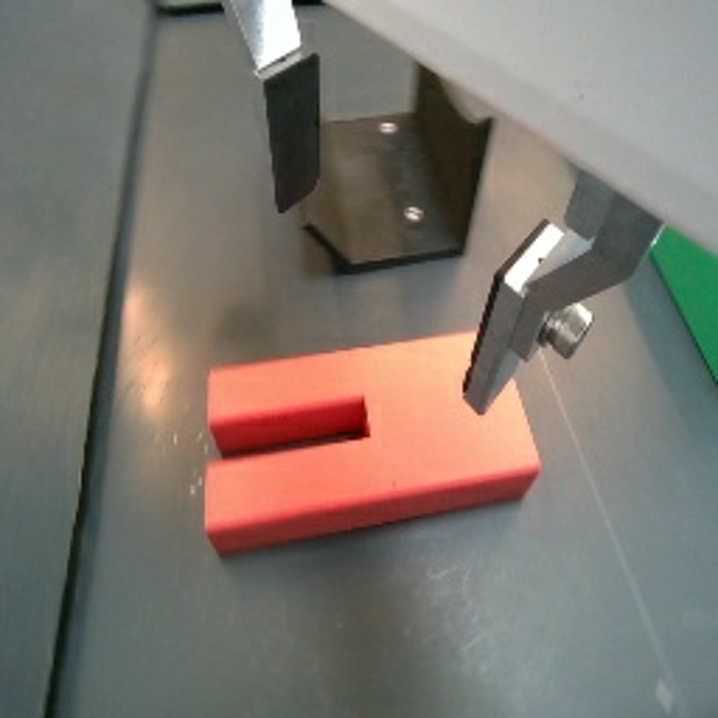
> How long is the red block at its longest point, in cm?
15.1 centimeters.
